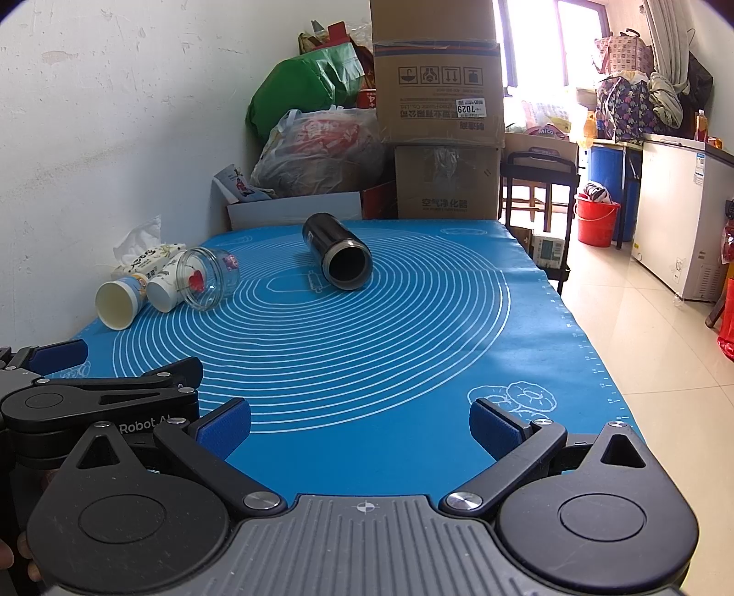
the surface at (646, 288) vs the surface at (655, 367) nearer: The surface at (655, 367).
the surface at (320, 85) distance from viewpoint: 73.8 centimeters.
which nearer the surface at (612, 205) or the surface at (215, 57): The surface at (215, 57).
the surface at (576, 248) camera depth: 182.4 centimeters.
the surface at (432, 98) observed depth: 55.3 centimeters.
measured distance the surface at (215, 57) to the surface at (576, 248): 209.6 centimeters.
